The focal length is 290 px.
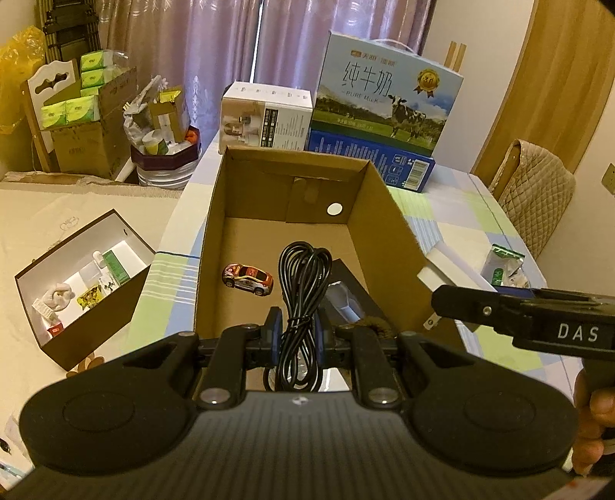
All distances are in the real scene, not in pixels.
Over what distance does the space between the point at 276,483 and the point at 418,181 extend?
2.148ft

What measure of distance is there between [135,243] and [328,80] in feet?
1.86

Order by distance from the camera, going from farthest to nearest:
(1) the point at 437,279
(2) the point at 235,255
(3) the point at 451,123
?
(3) the point at 451,123, (2) the point at 235,255, (1) the point at 437,279

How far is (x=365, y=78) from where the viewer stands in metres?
0.46

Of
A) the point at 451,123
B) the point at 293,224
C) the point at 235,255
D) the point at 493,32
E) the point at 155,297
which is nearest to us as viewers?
the point at 155,297

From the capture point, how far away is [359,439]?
0.151 feet

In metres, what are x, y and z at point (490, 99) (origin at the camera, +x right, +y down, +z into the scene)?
(0.606, -0.459, 0.678)

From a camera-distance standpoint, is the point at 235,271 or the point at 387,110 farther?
the point at 387,110

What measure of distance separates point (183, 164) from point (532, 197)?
1308 millimetres

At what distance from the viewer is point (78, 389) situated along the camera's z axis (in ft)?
0.16

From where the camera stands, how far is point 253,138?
561 mm

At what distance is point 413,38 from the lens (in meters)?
1.11

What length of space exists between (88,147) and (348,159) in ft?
3.27

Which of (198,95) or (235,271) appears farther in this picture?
(198,95)

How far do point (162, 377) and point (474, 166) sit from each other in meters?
0.98

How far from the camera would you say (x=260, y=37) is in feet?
3.85

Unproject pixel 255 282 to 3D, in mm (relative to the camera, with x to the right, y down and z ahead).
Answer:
(-55, 49, 350)

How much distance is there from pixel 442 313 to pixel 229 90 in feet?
1.86

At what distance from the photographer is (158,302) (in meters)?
0.33

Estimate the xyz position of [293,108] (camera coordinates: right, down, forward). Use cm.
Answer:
(-1.3, -26.2, 51.7)

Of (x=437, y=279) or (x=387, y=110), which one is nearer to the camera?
(x=437, y=279)

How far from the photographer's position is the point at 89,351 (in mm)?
467

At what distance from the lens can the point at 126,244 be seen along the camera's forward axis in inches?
25.73
